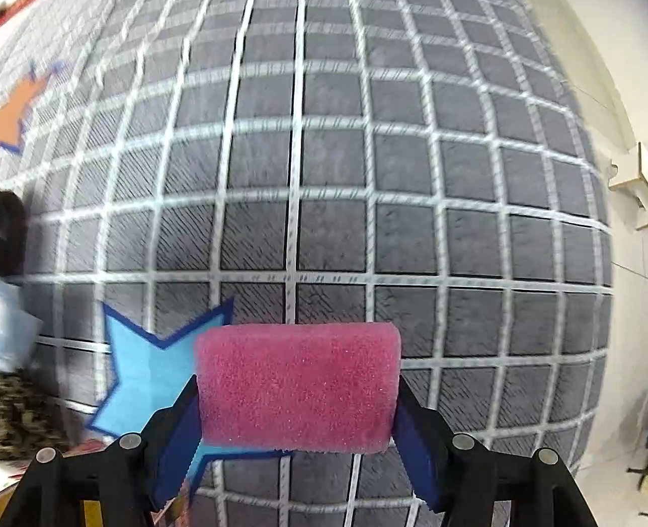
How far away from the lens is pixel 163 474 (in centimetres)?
5.8

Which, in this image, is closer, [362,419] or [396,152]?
[362,419]

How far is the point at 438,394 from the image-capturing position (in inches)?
5.22

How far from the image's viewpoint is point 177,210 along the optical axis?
14.1 centimetres

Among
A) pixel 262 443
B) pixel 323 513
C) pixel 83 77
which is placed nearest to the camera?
pixel 262 443

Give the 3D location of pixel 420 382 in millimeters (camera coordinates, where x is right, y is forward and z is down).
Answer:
(46, 134, 55)

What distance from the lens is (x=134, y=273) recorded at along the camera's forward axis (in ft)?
0.450

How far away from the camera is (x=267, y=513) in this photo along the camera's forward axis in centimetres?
12.5

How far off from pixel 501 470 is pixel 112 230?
198 mm

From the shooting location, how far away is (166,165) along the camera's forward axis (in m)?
0.144

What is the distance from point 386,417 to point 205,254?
0.106 m

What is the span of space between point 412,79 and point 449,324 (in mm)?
133

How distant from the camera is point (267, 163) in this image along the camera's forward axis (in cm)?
14.4

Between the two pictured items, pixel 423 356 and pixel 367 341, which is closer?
pixel 367 341

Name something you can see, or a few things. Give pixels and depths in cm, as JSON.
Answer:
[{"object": "pink sponge block", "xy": [297, 386], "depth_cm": 9.8}, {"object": "light-blue star", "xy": [148, 363], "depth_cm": 13.2}]

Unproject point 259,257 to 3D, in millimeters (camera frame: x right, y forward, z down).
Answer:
(-29, 139, -3)

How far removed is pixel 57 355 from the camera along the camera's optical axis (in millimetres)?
128

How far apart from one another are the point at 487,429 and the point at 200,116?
0.743ft
